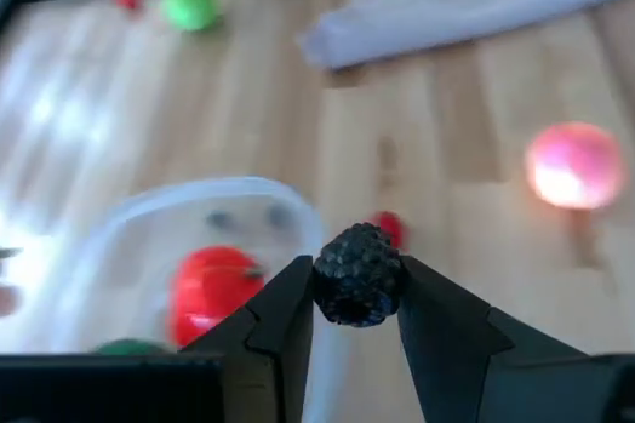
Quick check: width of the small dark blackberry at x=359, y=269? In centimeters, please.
2.2 cm

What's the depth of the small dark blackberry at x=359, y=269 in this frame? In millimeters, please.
95 mm

